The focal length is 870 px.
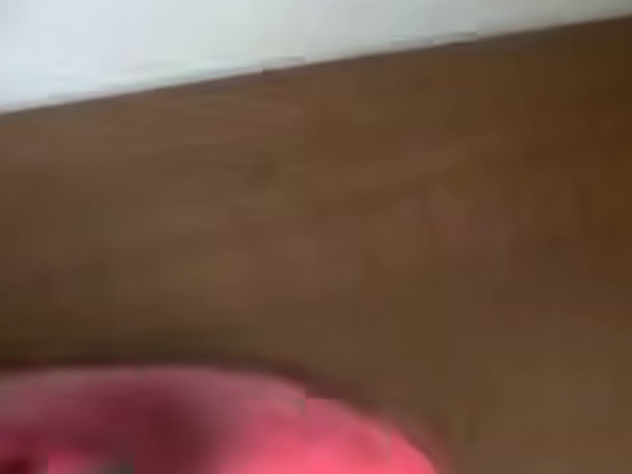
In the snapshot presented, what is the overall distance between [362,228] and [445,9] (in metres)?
0.155

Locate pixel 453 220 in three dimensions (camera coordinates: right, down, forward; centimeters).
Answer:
(8.5, -1.0, 52.2)

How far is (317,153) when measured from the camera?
1.758ft

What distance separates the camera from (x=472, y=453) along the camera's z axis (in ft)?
1.522

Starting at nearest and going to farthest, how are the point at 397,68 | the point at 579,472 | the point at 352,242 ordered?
the point at 579,472 → the point at 352,242 → the point at 397,68

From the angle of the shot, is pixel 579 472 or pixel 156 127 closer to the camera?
pixel 579 472

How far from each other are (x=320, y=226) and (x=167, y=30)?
13.9 cm

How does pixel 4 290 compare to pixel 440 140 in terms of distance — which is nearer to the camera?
pixel 4 290

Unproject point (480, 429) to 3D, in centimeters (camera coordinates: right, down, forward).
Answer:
(9.0, 10.5, 46.9)

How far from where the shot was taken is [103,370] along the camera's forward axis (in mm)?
475

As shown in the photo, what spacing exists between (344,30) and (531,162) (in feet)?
0.473

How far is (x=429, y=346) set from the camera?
48.8cm

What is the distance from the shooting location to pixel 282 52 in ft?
1.795

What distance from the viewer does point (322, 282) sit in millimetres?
502

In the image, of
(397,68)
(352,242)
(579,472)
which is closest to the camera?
(579,472)

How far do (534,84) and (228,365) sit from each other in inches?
10.67

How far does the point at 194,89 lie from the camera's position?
21.66 inches

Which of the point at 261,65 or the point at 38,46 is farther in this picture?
the point at 261,65

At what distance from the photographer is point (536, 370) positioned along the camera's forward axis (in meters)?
0.485

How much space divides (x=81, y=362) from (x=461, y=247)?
0.216 metres

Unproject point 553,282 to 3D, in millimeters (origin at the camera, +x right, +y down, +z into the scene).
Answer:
(143, 28, 509)

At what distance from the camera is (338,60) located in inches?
22.29

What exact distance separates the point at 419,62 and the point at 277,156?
11.8 cm
